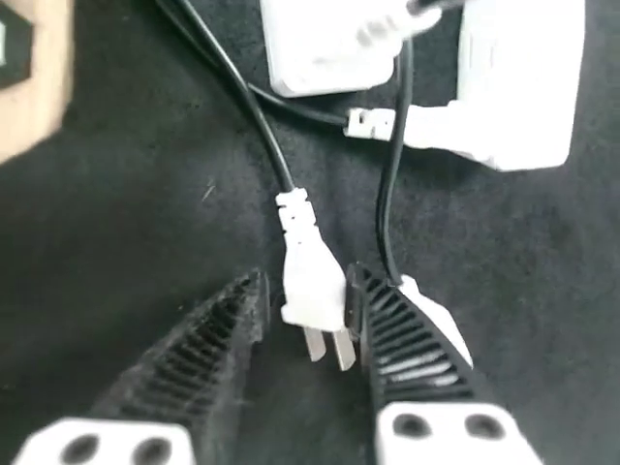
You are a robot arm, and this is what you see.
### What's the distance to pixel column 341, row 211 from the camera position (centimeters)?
About 14.0 centimeters from the camera.

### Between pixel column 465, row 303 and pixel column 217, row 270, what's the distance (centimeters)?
It comes to 9.0 centimeters.

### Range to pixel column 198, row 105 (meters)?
Pixel column 198, row 105 sits about 0.122 meters away.

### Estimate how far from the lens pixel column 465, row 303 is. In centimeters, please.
I'd say 15.9 centimeters.

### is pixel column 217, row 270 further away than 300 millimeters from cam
no

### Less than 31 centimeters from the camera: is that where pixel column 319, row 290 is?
yes

